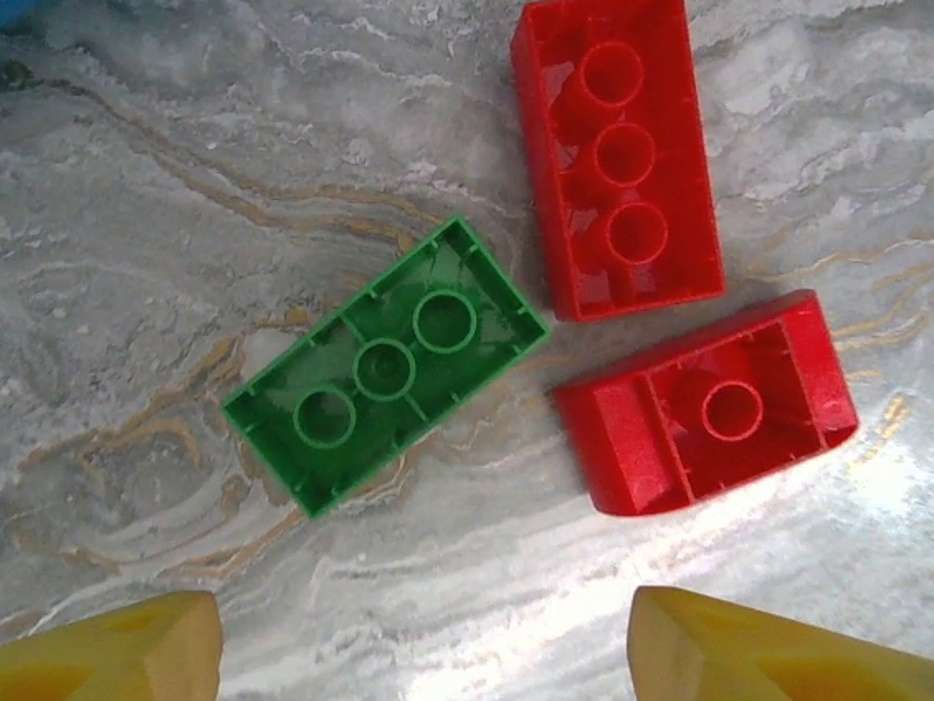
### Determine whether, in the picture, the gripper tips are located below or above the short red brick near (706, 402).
below

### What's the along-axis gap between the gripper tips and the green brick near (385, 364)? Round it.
approximately 6 centimetres

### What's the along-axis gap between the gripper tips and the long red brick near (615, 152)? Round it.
approximately 7 centimetres

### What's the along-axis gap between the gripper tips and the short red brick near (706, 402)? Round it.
approximately 5 centimetres

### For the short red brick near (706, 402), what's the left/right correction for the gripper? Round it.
6 centimetres right

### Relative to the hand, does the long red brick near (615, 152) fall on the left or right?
right

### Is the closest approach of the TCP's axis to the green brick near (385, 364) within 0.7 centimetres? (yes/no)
no

